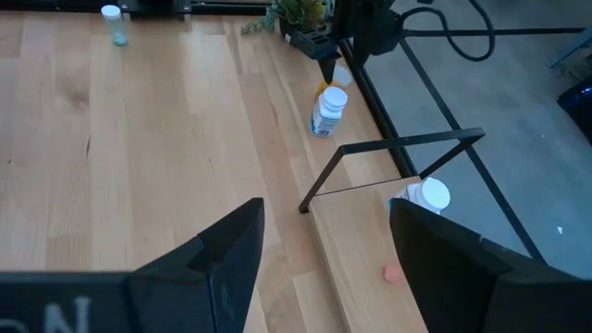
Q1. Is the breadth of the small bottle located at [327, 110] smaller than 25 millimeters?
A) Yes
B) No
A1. B) No

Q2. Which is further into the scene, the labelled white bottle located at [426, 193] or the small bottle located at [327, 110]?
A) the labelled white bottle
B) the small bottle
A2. B) the small bottle

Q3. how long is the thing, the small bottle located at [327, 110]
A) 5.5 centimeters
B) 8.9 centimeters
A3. B) 8.9 centimeters

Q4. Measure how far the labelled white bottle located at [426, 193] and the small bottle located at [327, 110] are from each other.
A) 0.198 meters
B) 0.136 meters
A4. A) 0.198 meters

